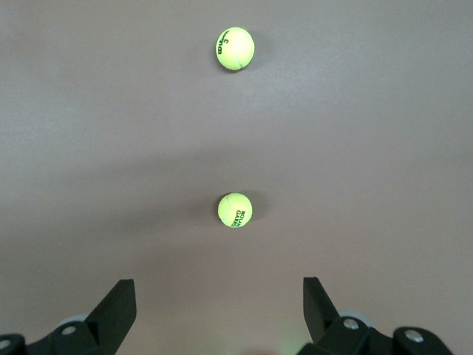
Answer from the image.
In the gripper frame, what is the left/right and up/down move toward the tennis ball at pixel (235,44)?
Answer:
It's 1 cm right and 25 cm up in the gripper's frame.
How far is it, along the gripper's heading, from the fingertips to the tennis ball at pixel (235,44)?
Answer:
35 cm more.
